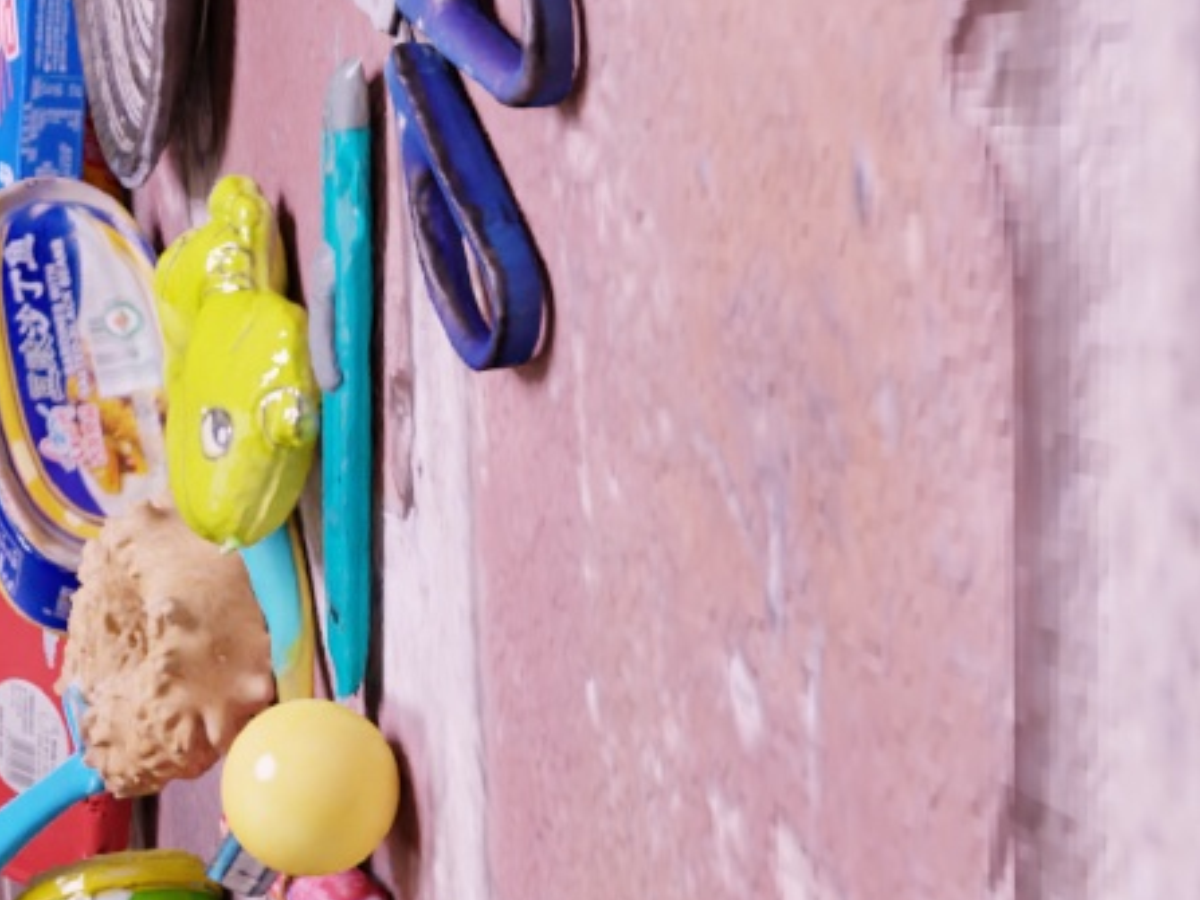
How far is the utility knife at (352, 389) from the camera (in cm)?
54.8
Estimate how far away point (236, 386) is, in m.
0.598
